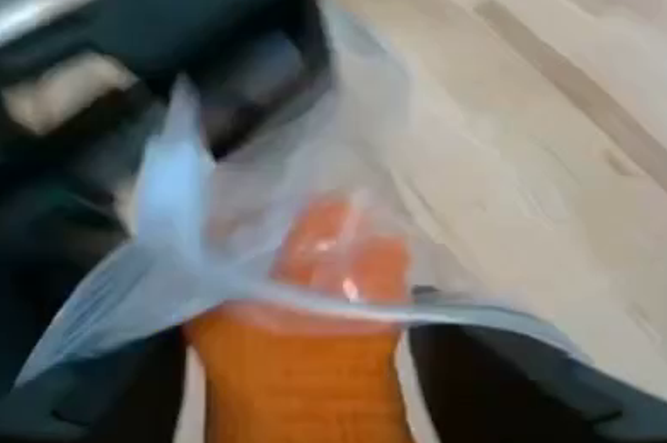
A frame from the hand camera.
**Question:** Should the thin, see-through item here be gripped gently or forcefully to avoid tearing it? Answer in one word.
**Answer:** Gently

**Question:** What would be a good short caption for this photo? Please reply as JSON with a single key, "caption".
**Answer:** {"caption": "A clear plastic bag and bright orange shapes over a pale wooden surface"}

**Question:** To line the hand up with the point @ (295, 385), how far left or right, and how far up or down?
**Answer:** 0.3 cm left and 0.1 cm down should do it.

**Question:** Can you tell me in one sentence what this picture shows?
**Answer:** A blurry close-up shows a clear plastic bag with something orange seen in or through it, above a pale wooden surface, with dark objects on the left and orange and black parts along the bottom edge.

